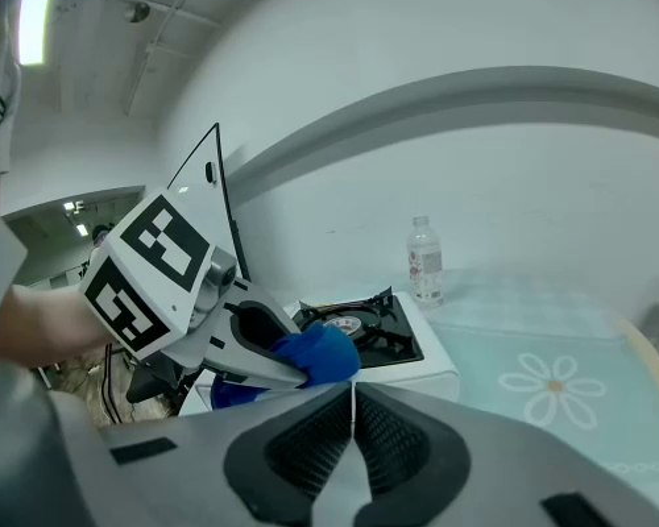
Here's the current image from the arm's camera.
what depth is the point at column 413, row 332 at 23.9 cm.
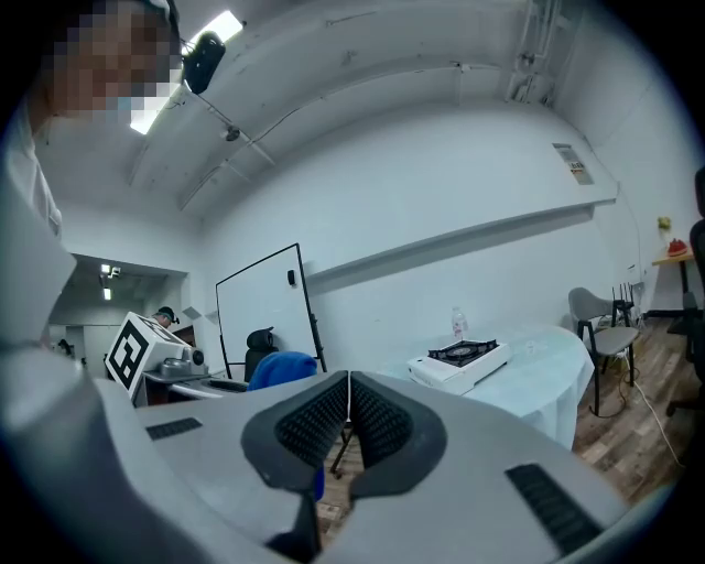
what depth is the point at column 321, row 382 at 9.5 cm.
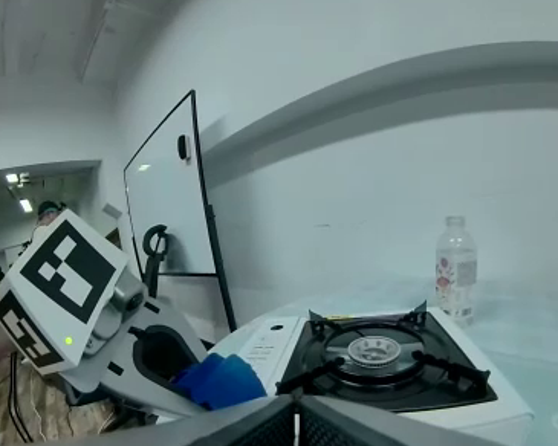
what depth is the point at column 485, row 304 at 43.4 cm.
